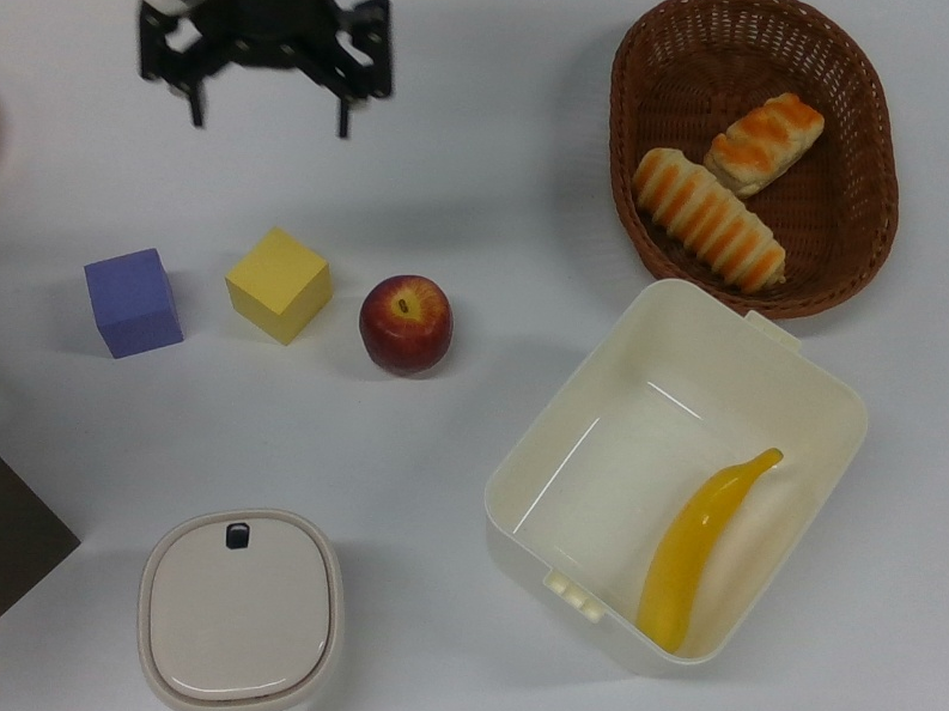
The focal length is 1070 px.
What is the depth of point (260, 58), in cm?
62.6
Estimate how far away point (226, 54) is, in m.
0.614
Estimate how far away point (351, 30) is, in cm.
61.4
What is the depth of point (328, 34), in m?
0.608
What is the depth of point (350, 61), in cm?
65.4
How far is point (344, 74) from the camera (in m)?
0.657
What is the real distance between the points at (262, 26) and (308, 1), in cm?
2.8
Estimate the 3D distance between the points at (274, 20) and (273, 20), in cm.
0.1
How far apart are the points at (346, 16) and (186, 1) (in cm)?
9.1
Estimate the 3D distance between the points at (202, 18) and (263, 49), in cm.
3.9
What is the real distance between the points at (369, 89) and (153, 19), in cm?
13.0
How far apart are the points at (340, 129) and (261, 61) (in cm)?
7.4
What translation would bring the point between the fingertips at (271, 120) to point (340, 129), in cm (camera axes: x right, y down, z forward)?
4.6, 0.9, -1.1
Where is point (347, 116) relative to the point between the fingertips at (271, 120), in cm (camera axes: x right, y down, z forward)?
5.1, 0.1, -1.5
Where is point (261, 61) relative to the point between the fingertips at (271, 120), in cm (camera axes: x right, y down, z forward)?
0.4, -2.0, -6.5
